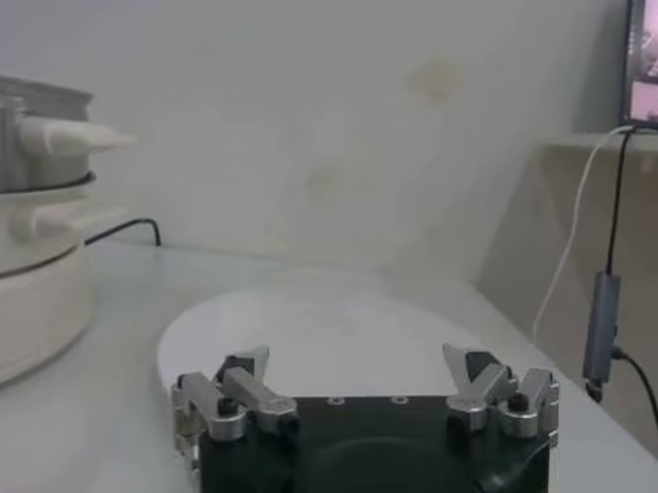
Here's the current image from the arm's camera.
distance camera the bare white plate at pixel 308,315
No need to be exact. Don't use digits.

Fifty-one centimetres

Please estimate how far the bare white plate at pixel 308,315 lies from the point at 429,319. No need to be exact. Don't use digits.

Fourteen centimetres

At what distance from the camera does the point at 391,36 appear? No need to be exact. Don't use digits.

Sixty-nine centimetres

